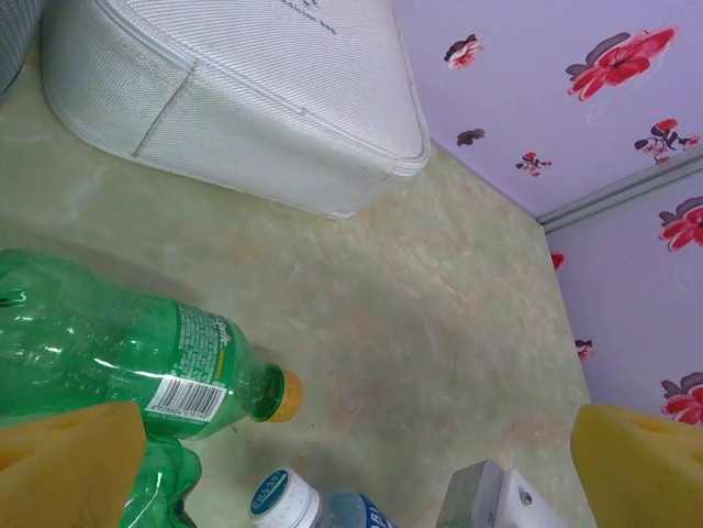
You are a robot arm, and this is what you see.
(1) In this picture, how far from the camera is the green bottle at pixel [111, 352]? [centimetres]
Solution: The green bottle at pixel [111, 352] has a depth from the camera of 16.5 centimetres.
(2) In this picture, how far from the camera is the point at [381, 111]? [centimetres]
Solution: The point at [381, 111] has a depth from the camera of 31.7 centimetres.
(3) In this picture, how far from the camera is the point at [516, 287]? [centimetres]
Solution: The point at [516, 287] has a depth from the camera of 61.0 centimetres.
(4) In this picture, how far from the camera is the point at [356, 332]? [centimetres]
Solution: The point at [356, 332] has a depth from the camera of 35.0 centimetres.
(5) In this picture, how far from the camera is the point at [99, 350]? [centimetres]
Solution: The point at [99, 350] has a depth from the camera of 16.2 centimetres.
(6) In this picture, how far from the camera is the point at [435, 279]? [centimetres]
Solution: The point at [435, 279] has a depth from the camera of 46.5 centimetres.
